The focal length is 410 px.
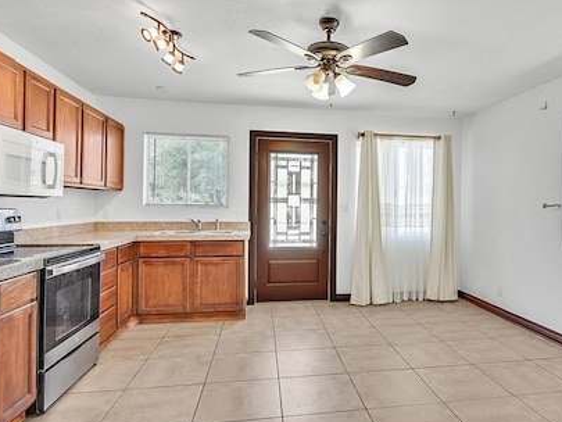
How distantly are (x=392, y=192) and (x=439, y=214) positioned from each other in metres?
0.69

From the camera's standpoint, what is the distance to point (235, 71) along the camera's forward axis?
388cm

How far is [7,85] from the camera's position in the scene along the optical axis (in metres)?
2.94

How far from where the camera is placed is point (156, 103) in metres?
5.18

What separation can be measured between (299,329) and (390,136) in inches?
104

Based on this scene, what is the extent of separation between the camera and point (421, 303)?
5160mm

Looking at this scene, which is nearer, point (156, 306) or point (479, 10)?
point (479, 10)

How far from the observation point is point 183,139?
5.23 m

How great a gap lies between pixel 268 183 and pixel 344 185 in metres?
0.98

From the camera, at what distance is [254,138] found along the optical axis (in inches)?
206

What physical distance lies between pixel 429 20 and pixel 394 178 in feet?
9.14

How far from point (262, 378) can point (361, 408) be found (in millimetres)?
810

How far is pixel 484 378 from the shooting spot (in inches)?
113

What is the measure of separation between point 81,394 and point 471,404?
2522mm

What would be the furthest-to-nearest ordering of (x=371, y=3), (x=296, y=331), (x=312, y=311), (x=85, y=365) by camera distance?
1. (x=312, y=311)
2. (x=296, y=331)
3. (x=85, y=365)
4. (x=371, y=3)

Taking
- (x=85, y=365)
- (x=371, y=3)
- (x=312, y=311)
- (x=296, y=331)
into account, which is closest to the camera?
(x=371, y=3)

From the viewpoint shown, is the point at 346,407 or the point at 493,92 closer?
the point at 346,407

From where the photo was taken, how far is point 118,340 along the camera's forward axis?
13.2 ft

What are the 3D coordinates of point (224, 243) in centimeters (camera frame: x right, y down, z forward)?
(-58, 35, 458)

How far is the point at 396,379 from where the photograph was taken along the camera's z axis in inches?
115

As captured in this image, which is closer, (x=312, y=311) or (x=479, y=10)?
(x=479, y=10)

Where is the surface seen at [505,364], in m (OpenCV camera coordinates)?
(1.79, 1.22, 3.10)

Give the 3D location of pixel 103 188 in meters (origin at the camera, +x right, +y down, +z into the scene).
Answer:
(-1.79, -0.24, 4.55)
